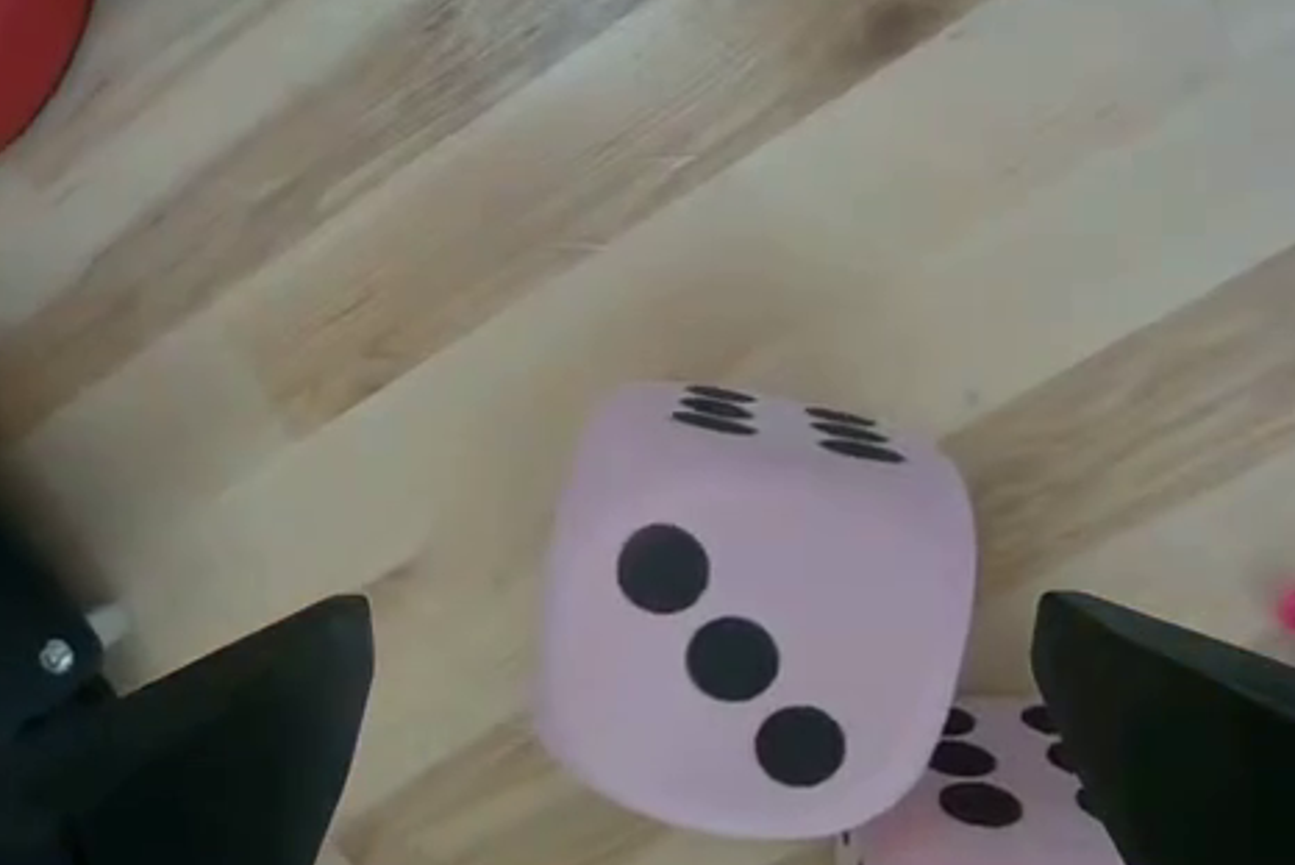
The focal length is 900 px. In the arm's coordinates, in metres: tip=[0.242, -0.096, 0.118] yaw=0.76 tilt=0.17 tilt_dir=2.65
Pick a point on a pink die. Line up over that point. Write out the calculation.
Pink die: pixel (760, 574)
Spot straight below the gripper: (707, 528)
Error right in the image ≈ 0.009 m
Error up in the image ≈ -0.009 m
Image right, in the arm's axes = (cos(yaw), sin(yaw)) = (cos(0.76), sin(0.76)) = (0.725, 0.689)
Image up, in the arm's axes = (-sin(yaw), cos(yaw)) = (-0.689, 0.725)
Move = error right × image right + error up × image up = 0.009 × (0.725, 0.689) + (-0.009) × (-0.689, 0.725) = (0.013, 0.000) m
Goal = tip + move = (0.242, -0.096) + (0.013, 0.000) = (0.255, -0.096) m
Length of the move = √(0.013² + 0.000²) = 0.013 m
Lined up to begin with (within 0.02 m)? 0.013 < 0.02, so yes
